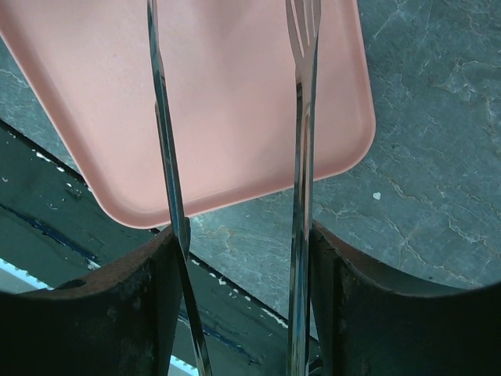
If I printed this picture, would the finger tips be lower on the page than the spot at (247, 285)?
no
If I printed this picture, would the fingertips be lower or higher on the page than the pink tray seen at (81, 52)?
lower
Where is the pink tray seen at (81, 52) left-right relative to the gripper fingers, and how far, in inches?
4.4 inches to the left
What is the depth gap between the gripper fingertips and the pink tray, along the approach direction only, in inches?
5.0 inches
